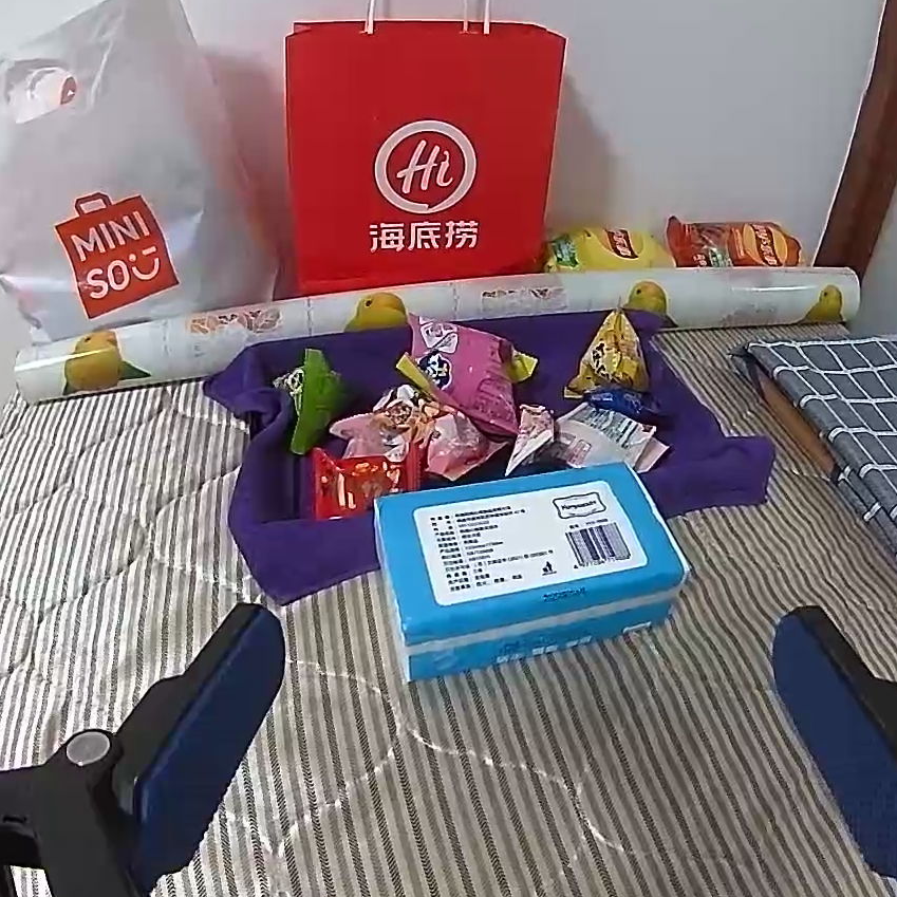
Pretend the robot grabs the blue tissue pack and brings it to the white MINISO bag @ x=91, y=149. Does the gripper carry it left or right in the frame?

left

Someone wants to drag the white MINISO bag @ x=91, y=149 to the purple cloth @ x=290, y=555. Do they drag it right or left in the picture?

right

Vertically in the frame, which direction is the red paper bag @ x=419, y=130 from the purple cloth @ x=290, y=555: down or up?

up

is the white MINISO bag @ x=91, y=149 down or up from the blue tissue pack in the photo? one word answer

up

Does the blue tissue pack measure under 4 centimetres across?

no

